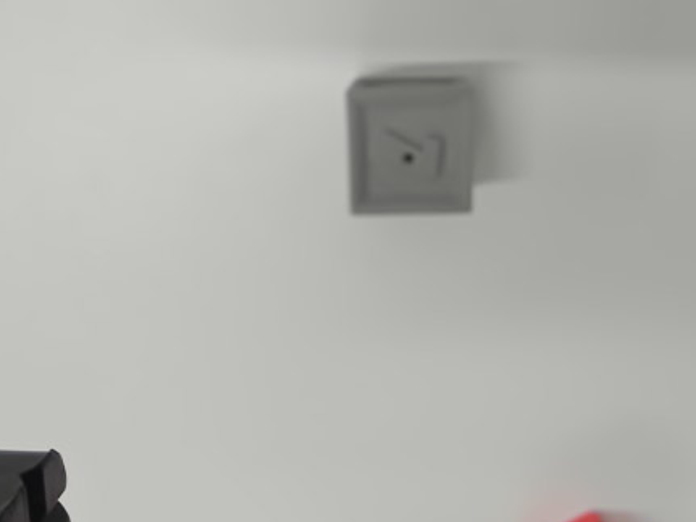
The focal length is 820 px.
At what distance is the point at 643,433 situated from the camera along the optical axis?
43.4 cm

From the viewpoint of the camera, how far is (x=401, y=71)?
0.393 metres

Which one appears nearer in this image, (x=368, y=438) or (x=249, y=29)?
(x=249, y=29)

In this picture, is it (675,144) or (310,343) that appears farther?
(310,343)

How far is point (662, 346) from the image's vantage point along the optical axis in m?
0.419

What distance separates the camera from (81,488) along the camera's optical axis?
47.2cm

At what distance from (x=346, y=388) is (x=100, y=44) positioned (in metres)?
0.211

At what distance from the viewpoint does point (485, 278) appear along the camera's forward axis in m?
0.417

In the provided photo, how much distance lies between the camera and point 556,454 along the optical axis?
1.450 ft

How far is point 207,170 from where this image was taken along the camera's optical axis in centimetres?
41.4

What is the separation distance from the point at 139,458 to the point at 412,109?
0.829ft

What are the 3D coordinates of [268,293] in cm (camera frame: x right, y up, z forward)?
(-4.1, -1.7, 43.0)

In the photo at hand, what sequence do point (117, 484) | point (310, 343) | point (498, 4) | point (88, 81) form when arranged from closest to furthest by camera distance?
point (498, 4)
point (88, 81)
point (310, 343)
point (117, 484)

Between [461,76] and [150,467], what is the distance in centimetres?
27.1

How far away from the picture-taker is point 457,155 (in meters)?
0.352

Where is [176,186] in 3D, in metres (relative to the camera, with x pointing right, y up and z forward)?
(-0.085, 0.037, 0.418)

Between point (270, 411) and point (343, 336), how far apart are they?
2.33 inches

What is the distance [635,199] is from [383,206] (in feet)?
0.439

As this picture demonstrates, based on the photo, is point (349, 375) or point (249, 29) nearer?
point (249, 29)

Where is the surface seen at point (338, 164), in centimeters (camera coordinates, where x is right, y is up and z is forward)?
(-0.5, 4.8, 40.8)

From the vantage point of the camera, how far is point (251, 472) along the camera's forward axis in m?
0.460

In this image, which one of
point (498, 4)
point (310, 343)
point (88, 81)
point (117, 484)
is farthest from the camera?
point (117, 484)

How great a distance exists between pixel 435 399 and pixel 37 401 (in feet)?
0.705
